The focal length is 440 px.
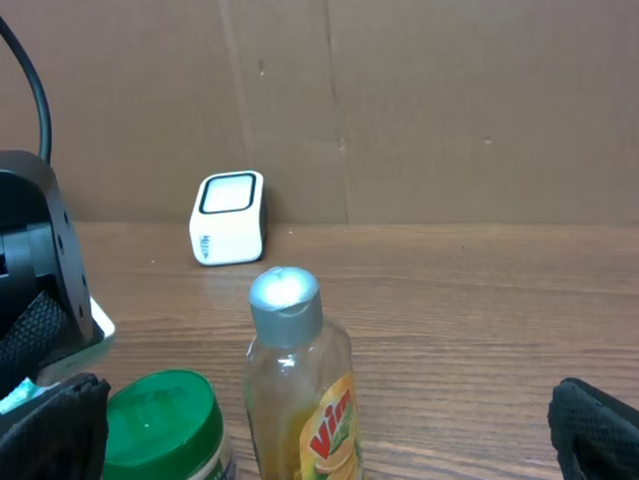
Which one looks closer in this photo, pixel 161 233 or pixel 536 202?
pixel 536 202

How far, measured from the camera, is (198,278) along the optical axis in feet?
1.824

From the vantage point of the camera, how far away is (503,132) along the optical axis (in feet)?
1.781

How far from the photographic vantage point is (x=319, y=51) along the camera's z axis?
56.6 cm

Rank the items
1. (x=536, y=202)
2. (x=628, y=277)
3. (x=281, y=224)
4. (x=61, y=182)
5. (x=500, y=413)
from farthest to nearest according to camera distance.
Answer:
(x=61, y=182) > (x=281, y=224) > (x=536, y=202) > (x=628, y=277) > (x=500, y=413)

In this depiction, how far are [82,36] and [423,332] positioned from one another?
2.106ft

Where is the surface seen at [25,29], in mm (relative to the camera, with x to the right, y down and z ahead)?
(-448, -321, 686)

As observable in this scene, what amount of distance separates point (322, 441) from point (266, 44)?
522mm

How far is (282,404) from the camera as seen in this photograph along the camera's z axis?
0.643ft

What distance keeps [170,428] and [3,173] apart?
155mm

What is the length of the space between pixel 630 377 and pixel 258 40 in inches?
21.68

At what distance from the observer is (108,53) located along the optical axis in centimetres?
65.9

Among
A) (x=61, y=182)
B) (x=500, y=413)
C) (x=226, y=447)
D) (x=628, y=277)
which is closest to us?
(x=226, y=447)

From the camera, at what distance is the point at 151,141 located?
70.3 cm

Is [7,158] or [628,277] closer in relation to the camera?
[7,158]

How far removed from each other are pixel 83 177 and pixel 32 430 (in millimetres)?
805

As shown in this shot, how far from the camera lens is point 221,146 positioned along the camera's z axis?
0.669 metres

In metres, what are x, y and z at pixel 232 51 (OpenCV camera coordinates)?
(-0.117, -0.256, 0.601)

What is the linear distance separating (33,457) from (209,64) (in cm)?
62.0

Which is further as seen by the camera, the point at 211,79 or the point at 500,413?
the point at 211,79

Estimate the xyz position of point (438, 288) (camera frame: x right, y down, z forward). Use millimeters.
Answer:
(127, 52, 468)

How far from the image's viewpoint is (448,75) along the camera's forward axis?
53.3 centimetres

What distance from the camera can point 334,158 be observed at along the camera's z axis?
2.045 feet
